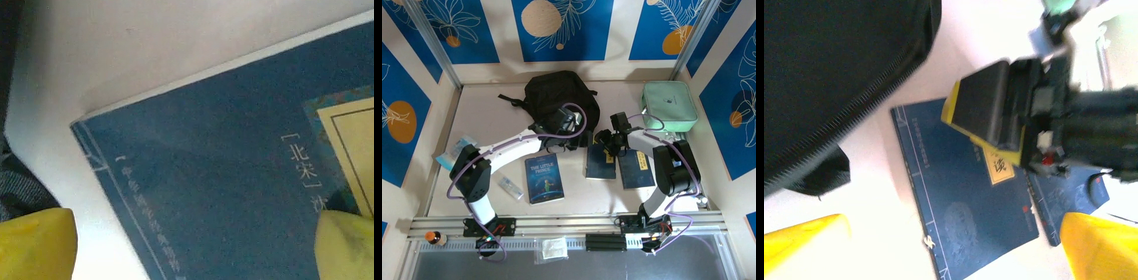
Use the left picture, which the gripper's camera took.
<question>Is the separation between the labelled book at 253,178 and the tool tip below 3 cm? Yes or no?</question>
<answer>Yes</answer>
